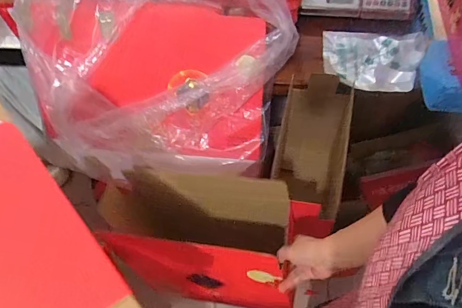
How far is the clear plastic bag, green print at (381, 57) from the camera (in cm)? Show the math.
Opposite edges: (322, 53), (424, 55)
True size ≈ 25.8 cm
Size in pixels = √((424 − 322)² + (55 − 53)²) = 102 px
Focal length ≈ 370 px
Distance = focal length × true size ÷ size in pixels = 370 × 25.8 ÷ 102 = 93.6 cm
